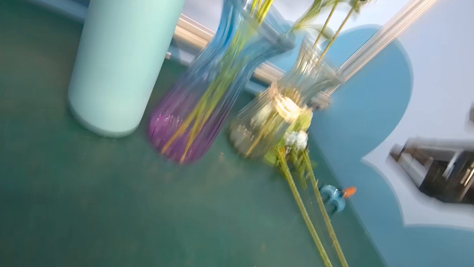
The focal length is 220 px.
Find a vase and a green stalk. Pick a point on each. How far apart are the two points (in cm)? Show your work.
Vase: pixel (189, 117), depth ≈ 28.8 cm
Green stalk: pixel (306, 156), depth ≈ 60.8 cm
Offset across the image ≈ 28.9 cm
Depth offset = 60.8 - 28.8 = 32.0 cm
Distance = sqrt(offset across the image^2 + depth offset^2) = sqrt(28.9^2 + 32.0^2) = 43.1 cm
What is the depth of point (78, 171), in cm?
26.2
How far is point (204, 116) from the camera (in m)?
0.287
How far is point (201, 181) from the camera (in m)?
0.364
